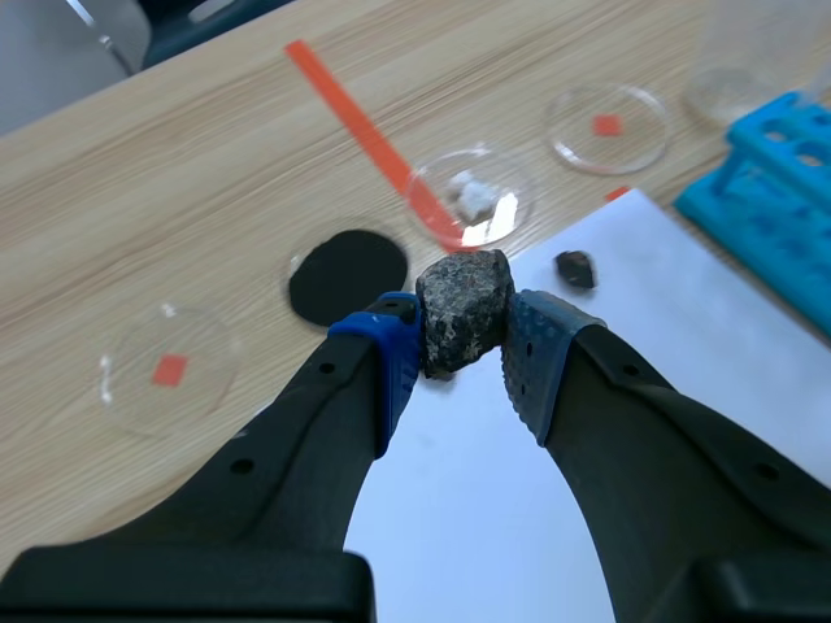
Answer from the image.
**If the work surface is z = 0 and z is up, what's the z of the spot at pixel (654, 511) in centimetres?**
20

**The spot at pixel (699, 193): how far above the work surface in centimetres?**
2

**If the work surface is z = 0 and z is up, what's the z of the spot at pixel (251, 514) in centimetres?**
22

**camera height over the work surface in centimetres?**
29

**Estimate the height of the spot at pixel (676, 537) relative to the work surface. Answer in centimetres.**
20

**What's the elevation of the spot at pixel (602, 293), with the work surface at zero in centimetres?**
0

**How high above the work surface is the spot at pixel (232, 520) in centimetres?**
22

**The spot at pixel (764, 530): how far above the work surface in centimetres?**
22

